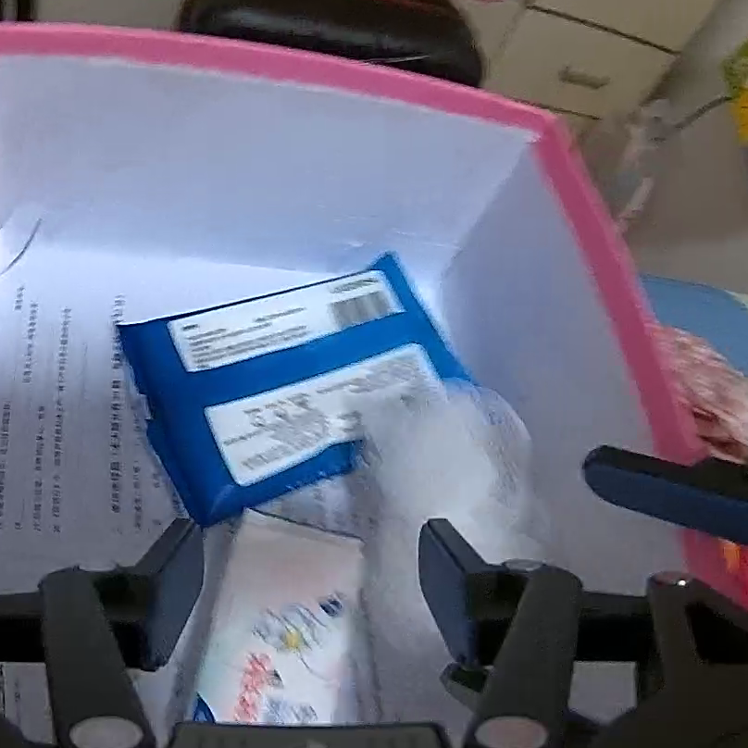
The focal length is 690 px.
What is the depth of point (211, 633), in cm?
19.5
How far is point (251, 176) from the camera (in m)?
0.247
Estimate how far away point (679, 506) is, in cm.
15.2
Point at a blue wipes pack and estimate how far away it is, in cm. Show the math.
Position in the image: (257, 393)
Edge pixels: (265, 296), (334, 475)
Size in the image = sqrt((334 - 265)**2 + (475 - 296)**2) = 192 px
True size ~ 7.3 cm
Distance from the camera = focal length * true size / size in the image = 690 * 7.3 / 192 = 26.2 cm
